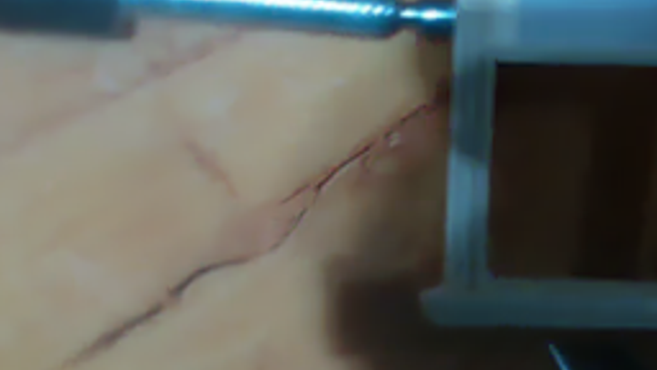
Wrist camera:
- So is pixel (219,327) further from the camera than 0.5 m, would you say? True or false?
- false
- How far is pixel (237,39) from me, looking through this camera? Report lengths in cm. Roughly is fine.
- 31 cm or so.
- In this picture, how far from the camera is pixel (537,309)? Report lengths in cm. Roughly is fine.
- Close to 28 cm.
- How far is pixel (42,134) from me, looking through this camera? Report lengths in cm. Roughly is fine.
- It's roughly 32 cm from the lens.
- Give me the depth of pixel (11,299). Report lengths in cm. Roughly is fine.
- Approximately 32 cm.
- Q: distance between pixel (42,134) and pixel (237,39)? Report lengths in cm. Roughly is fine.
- It's about 6 cm.
